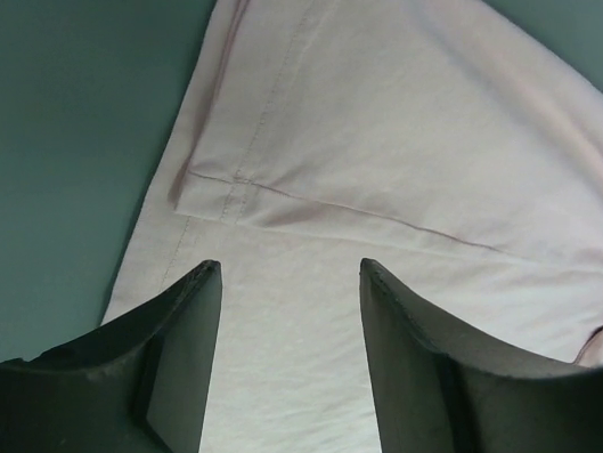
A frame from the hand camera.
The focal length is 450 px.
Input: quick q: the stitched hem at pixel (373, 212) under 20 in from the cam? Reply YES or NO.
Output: YES
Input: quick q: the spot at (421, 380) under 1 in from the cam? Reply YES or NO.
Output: NO
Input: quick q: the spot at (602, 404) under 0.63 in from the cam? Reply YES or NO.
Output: NO
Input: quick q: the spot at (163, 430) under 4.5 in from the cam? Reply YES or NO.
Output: YES
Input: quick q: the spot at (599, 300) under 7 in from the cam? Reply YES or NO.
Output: NO
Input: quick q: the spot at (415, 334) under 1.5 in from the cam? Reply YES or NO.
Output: NO
